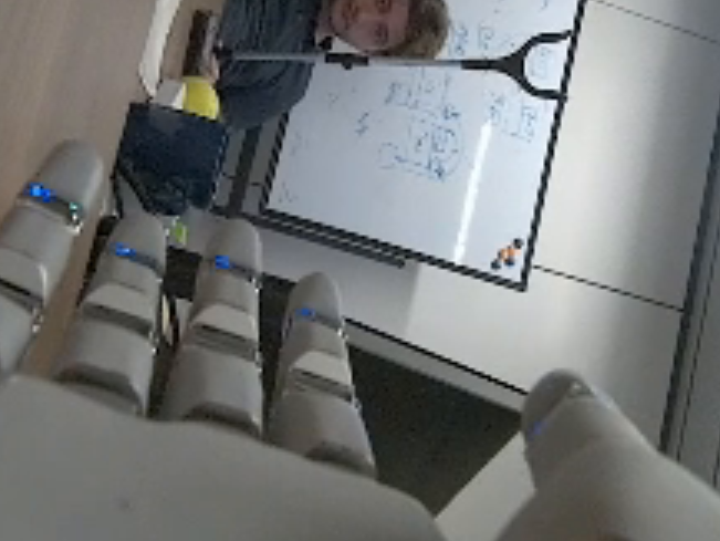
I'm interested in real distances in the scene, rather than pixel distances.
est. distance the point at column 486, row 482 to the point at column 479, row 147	0.98 m
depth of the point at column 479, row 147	2.08 m
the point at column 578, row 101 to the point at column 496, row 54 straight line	0.46 m
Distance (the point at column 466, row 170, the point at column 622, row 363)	0.83 m
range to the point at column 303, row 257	2.23 m
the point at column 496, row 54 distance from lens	2.08 m
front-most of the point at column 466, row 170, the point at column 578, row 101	The point at column 466, row 170
